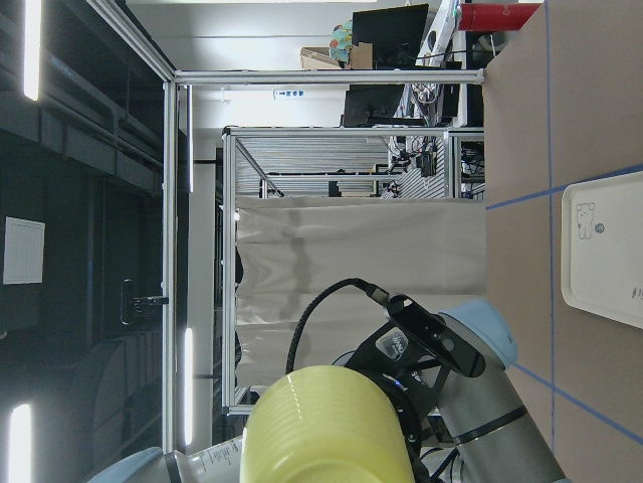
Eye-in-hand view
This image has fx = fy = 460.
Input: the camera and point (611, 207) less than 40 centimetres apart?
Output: Nope.
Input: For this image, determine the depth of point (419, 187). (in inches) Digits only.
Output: 95.4
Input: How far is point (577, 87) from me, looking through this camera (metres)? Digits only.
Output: 0.845
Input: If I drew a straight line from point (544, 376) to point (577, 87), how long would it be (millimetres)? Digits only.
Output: 584
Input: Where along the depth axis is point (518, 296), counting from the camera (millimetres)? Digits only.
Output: 1113
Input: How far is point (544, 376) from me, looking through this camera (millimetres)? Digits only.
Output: 981
